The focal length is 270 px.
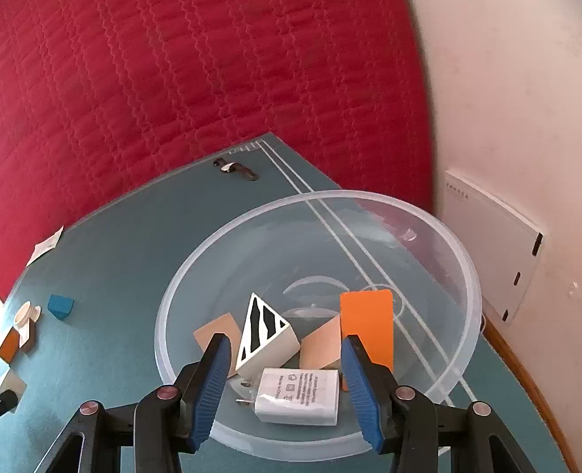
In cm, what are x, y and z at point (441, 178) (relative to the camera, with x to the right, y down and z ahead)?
(51.2, -21.2, 81.9)

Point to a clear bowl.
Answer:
[472,279]

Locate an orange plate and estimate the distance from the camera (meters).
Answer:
(368, 327), 0.142 meters

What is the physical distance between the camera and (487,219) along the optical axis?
2.086 ft

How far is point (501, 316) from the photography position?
63.6 centimetres

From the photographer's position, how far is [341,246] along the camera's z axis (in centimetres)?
24.8

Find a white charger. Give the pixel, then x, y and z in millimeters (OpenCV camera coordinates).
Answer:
[297,396], at (4, 82, 124)

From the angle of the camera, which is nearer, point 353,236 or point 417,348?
point 417,348

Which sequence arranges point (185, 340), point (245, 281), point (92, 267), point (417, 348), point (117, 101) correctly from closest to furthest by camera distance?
point (417, 348) < point (185, 340) < point (245, 281) < point (92, 267) < point (117, 101)

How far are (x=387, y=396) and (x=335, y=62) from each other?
0.736 metres

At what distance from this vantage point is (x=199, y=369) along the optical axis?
0.083 metres

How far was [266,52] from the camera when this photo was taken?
555mm

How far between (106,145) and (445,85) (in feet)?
3.095

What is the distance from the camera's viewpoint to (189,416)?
6.1 cm

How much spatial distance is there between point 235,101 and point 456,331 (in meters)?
0.651

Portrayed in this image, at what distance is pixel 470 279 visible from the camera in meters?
0.144

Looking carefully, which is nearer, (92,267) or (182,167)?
(92,267)

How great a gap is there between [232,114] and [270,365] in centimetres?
61.6

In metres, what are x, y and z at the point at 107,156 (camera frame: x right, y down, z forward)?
(-0.472, -0.226, 0.575)

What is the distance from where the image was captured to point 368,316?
0.143m
